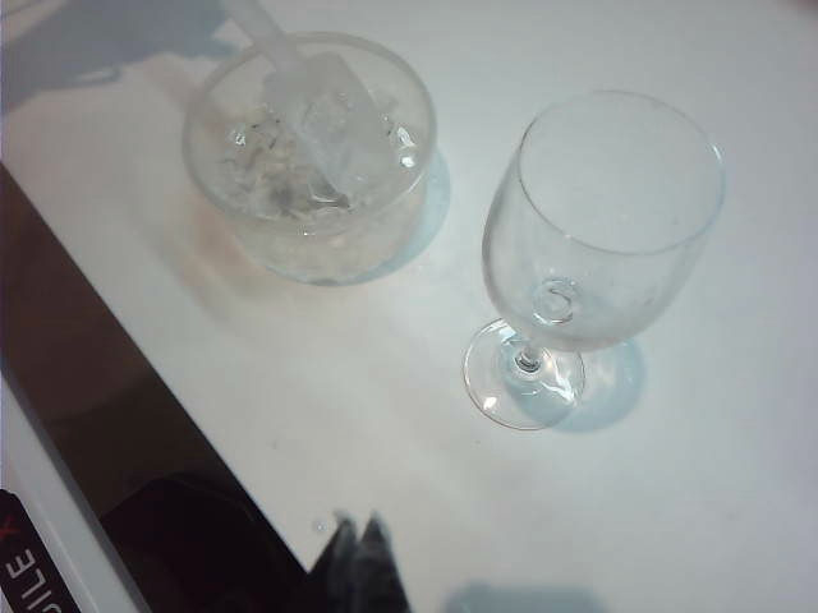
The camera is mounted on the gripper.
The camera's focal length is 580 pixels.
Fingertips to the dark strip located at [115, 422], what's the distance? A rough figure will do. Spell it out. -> thirty-six centimetres
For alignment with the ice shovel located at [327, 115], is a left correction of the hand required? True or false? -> true
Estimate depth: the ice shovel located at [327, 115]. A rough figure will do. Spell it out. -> thirty-nine centimetres
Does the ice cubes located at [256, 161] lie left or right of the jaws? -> left
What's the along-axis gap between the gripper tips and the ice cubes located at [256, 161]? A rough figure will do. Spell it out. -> thirty-four centimetres
